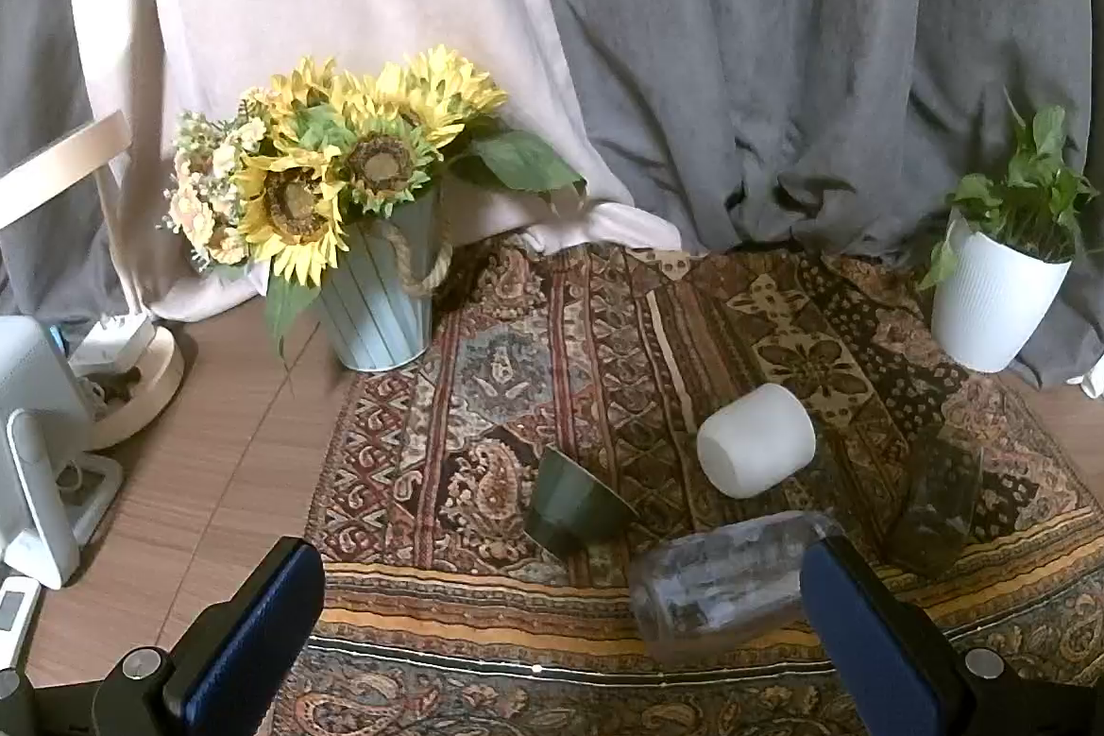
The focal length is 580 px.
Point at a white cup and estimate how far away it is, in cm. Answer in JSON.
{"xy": [755, 439], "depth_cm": 36.9}
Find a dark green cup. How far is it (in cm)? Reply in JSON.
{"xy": [574, 503], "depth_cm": 34.0}
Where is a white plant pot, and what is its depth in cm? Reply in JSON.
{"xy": [994, 302], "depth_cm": 43.4}
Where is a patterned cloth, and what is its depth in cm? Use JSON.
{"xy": [569, 727], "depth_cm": 27.9}
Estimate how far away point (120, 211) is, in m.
0.512
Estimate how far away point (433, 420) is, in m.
0.470
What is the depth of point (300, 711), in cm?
27.8
